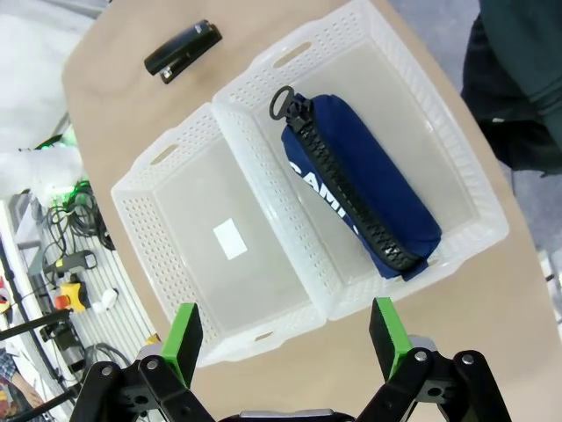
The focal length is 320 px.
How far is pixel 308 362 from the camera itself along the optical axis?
42.4cm

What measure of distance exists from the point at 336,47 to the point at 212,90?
0.187 metres

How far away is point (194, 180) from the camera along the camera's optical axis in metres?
0.454

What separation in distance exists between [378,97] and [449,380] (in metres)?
0.338

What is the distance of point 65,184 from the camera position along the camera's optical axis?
700 millimetres

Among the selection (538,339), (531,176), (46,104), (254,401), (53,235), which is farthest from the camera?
(46,104)

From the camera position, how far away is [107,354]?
786 millimetres

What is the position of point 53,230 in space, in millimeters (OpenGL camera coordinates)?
(-724, -42, -811)

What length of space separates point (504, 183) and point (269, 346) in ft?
1.114

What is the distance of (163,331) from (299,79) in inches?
18.15

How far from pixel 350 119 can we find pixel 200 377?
476 millimetres

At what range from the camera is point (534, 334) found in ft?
1.005

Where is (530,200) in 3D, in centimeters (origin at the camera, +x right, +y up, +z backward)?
(97.1, 6.5, -99.3)

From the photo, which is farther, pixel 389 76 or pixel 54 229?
pixel 54 229

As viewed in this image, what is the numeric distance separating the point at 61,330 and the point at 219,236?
0.804 metres

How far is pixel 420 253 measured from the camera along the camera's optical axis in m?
0.285

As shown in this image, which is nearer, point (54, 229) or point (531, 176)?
point (54, 229)

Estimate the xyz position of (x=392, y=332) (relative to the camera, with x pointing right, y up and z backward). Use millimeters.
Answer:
(38, -41, -103)

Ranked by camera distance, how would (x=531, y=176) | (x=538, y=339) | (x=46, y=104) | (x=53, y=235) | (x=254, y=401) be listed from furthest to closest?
(x=46, y=104) > (x=531, y=176) > (x=53, y=235) > (x=254, y=401) > (x=538, y=339)

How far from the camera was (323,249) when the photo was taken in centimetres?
39.2

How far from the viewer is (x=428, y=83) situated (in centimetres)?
26.6

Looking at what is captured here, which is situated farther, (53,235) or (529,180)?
(529,180)

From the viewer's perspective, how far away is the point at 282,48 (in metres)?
0.309
